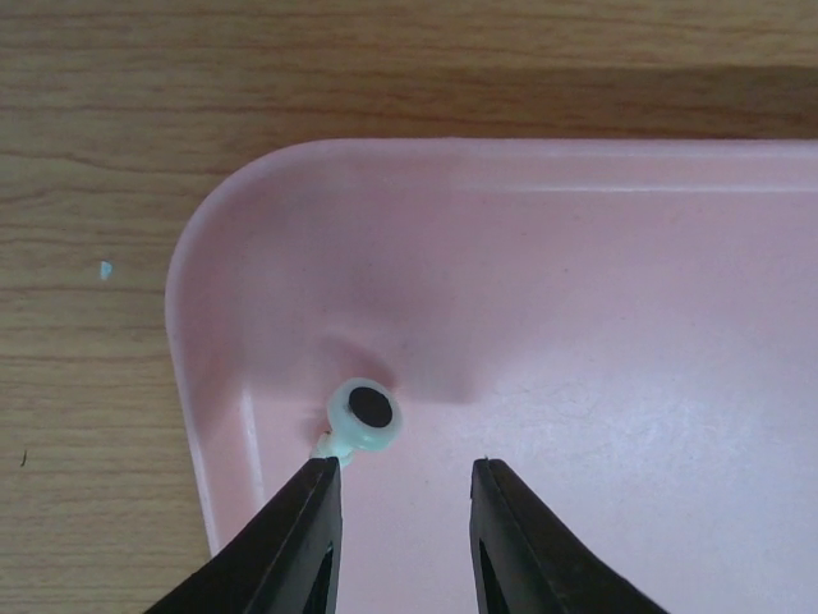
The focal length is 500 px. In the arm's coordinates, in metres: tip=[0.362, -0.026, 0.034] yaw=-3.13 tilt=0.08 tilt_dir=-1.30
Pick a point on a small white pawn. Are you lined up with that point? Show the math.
Small white pawn: at (364, 416)
Where the gripper would land: (410, 433)
Offset right in the picture: about -0.009 m
Offset up in the picture: about 0.009 m
Picture right, in the arm's axes = (cos(yaw), sin(yaw)) = (cos(-3.13), sin(-3.13)) = (-1.000, -0.012)
Picture up, in the arm's axes = (-sin(yaw), cos(yaw)) = (0.012, -1.000)
Move = offset right * picture right + offset up * picture up = -0.009 * (-1.000, -0.012) + 0.009 * (0.012, -1.000) = (0.009, -0.009) m
New position = tip + move = (0.362, -0.026) + (0.009, -0.009) = (0.371, -0.035) m
Distance to move = sqrt(0.009^2 + (-0.009)^2) = 0.013 m
Lined up (within 0.02 m)? 0.013 < 0.02, so yes
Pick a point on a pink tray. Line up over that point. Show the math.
Pink tray: at (586, 312)
Where the gripper would land: (410, 433)
Offset right in the picture: about 0.035 m
Offset up in the picture: about 0.030 m
Picture right, in the arm's axes = (cos(yaw), sin(yaw)) = (cos(-3.13), sin(-3.13)) = (-1.000, -0.012)
Picture up, in the arm's axes = (-sin(yaw), cos(yaw)) = (0.012, -1.000)
Move = offset right * picture right + offset up * picture up = 0.035 * (-1.000, -0.012) + 0.030 * (0.012, -1.000) = (-0.035, -0.030) m
New position = tip + move = (0.362, -0.026) + (-0.035, -0.030) = (0.327, -0.056) m
Distance to move = sqrt((-0.035)^2 + (-0.030)^2) = 0.046 m
Lined up before moving (within 0.02 m)? 0.046 >= 0.02, so no
